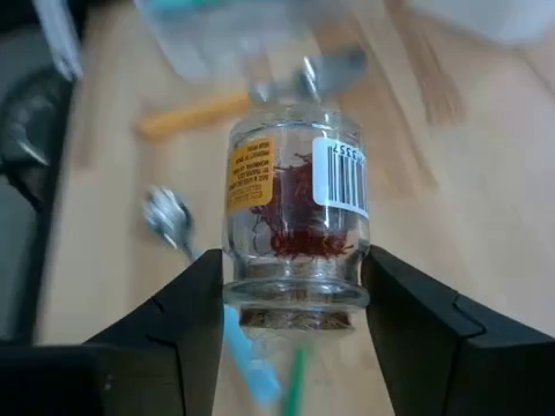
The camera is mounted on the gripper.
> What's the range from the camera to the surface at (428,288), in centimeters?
7.9 cm.
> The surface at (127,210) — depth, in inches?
10.8 in.
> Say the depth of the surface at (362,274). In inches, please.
3.9 in.
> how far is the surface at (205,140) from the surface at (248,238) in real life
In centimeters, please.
22.2 cm.
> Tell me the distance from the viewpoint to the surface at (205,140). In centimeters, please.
29.7 cm.
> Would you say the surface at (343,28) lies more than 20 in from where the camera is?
No.
